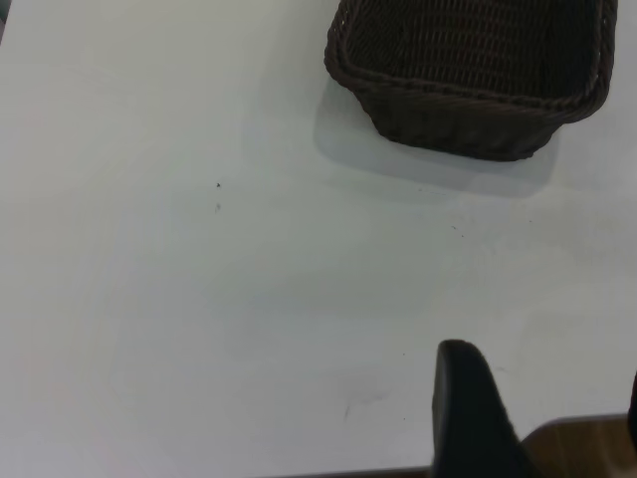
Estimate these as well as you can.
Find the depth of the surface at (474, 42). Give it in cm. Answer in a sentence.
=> The surface at (474, 42) is at a depth of 55.2 centimetres.
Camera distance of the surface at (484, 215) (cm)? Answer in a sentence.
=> The distance between the camera and the surface at (484, 215) comes out to 48.9 centimetres.
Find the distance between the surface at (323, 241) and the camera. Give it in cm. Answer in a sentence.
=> From the viewpoint of this photo, the surface at (323, 241) is 48.2 centimetres away.
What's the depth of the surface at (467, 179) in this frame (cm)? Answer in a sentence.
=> In camera coordinates, the surface at (467, 179) has a depth of 50.5 centimetres.
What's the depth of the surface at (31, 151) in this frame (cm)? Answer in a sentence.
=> The camera is separated from the surface at (31, 151) by 52.9 centimetres.
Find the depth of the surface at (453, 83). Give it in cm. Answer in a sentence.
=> The camera depth at the surface at (453, 83) is 53.5 centimetres.
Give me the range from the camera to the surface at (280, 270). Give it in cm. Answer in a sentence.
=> Measured from the camera, the surface at (280, 270) is 47.2 centimetres away.
